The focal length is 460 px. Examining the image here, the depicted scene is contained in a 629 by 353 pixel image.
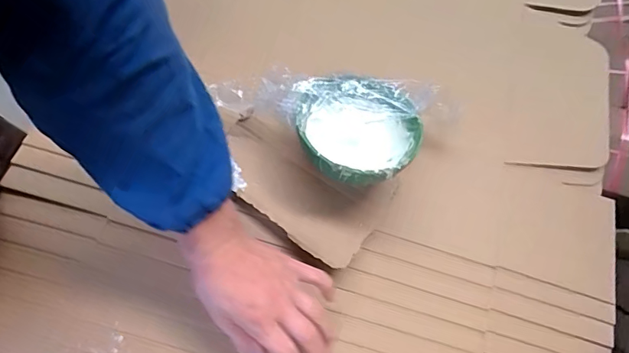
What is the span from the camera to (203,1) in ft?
4.128

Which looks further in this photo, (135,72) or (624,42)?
(624,42)

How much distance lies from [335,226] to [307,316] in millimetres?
111

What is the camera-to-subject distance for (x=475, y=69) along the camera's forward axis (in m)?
0.907

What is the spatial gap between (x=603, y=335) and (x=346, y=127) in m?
0.350

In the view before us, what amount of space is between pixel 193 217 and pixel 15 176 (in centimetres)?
27.8

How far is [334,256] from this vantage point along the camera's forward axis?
18.46 inches

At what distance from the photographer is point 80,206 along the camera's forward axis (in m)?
0.513

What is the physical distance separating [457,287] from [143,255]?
13.20 inches

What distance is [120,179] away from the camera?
386 mm

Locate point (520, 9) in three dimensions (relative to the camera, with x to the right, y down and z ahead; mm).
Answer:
(327, -265, 734)

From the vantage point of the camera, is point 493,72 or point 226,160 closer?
point 226,160

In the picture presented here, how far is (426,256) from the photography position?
0.506m

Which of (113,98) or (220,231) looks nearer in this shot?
(113,98)

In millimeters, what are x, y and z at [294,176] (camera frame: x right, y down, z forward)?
(-22, 0, 529)

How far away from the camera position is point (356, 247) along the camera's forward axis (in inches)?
18.75

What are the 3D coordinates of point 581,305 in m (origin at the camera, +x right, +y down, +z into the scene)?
(0.286, 0.138, 0.496)

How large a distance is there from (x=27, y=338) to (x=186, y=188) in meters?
0.250

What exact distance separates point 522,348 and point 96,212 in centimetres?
47.4

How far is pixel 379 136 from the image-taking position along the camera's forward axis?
0.514 meters

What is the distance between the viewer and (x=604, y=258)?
525mm

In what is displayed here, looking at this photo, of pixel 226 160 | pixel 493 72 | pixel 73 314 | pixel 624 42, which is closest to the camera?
pixel 226 160

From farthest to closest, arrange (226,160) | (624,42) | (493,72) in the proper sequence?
1. (624,42)
2. (493,72)
3. (226,160)
